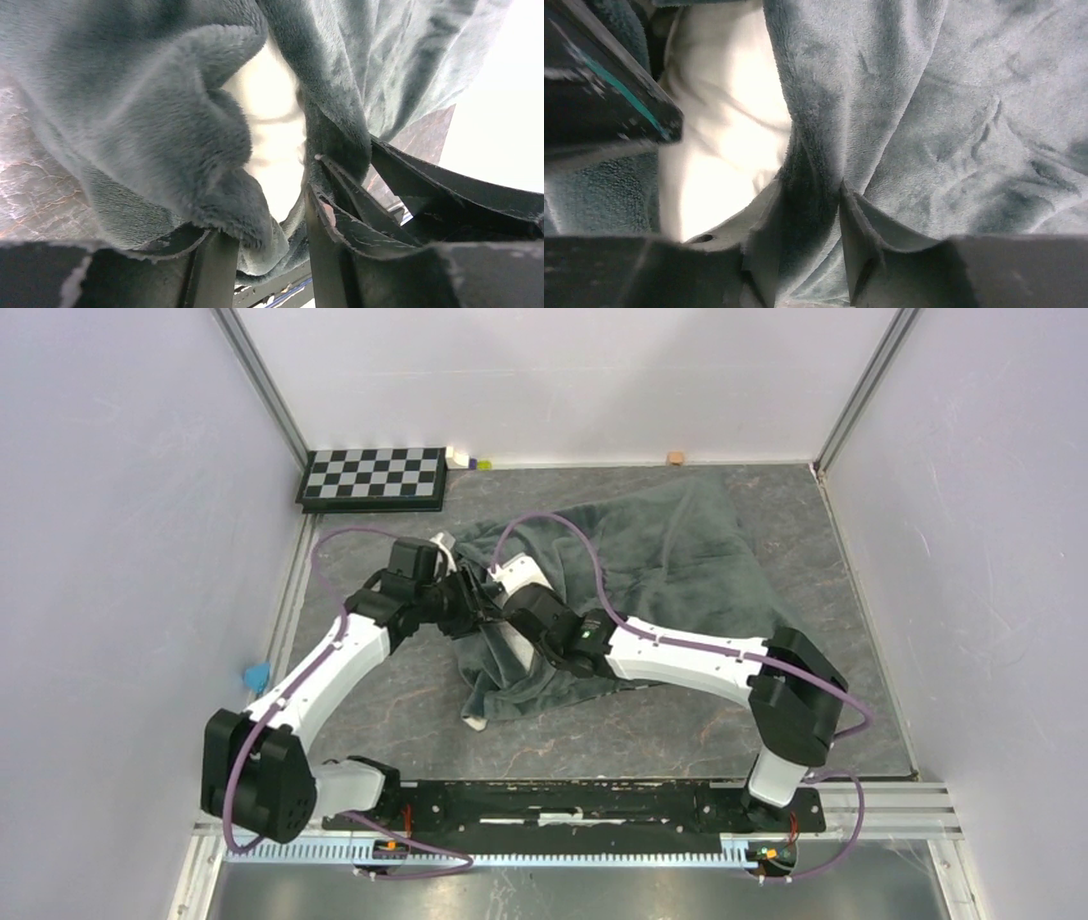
Which object lies further away from the lens, the pillow at 717,128 or the spot at pixel 947,14?
The spot at pixel 947,14 lies farther out.

Which sits closer to the camera, the spot at pixel 802,251 or the spot at pixel 569,143, in this frame?
The spot at pixel 569,143 is nearer.

What's the distance from my viewpoint to the spot at pixel 782,124 in cm?
About 17.0 centimeters.

Tell me if the spot at pixel 957,233 is nearer to the camera than 8.8 centimeters. True or false?
false

Is the camera closer to the spot at pixel 1055,80 than to the spot at pixel 680,219? True or false?
false

